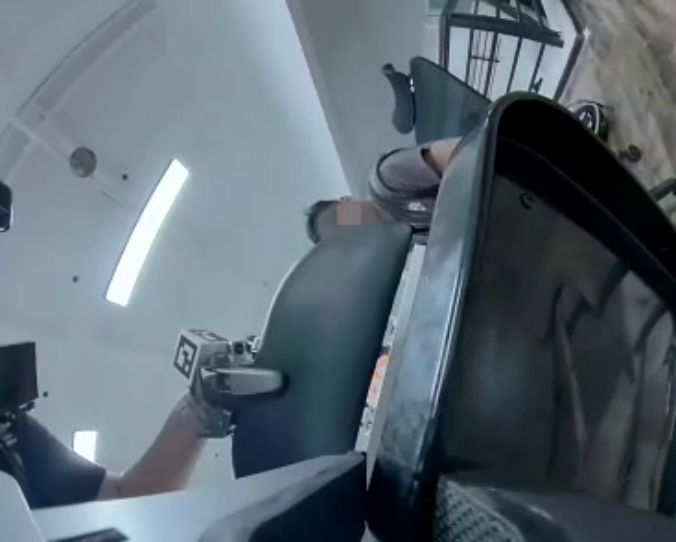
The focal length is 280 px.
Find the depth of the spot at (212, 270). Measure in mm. Roughly 3635 millimeters from the viewpoint.
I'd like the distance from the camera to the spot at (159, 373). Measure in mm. Around 2986 millimeters.
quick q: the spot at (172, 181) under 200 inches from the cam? yes
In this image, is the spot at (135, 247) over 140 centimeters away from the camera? yes
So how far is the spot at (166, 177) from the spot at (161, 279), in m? 1.386 meters or so.
